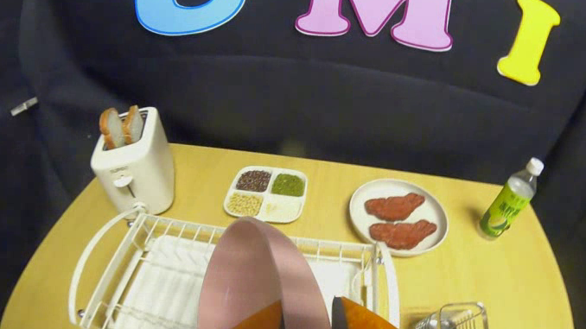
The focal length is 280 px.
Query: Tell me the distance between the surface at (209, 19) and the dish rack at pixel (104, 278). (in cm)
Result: 59.7
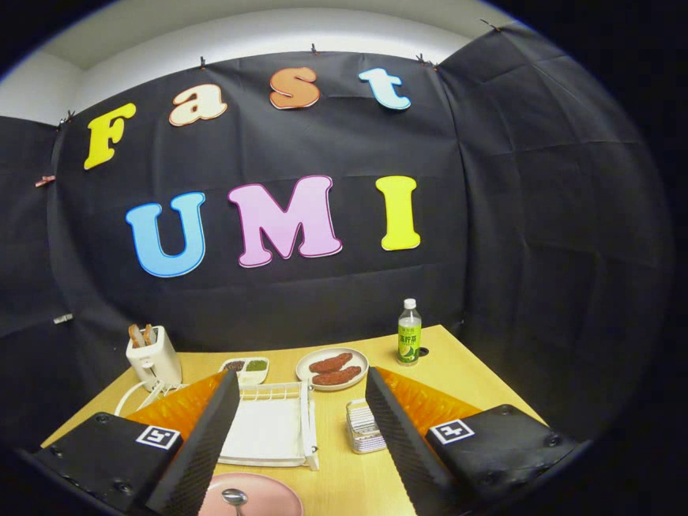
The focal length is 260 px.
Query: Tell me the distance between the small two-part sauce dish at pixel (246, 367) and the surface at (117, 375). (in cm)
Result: 72.6
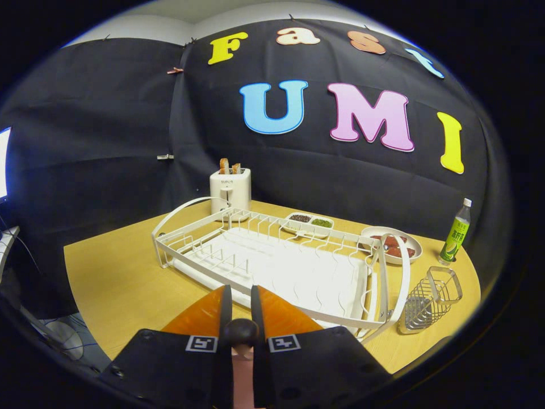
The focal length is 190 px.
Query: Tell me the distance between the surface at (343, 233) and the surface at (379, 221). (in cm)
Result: 42.9
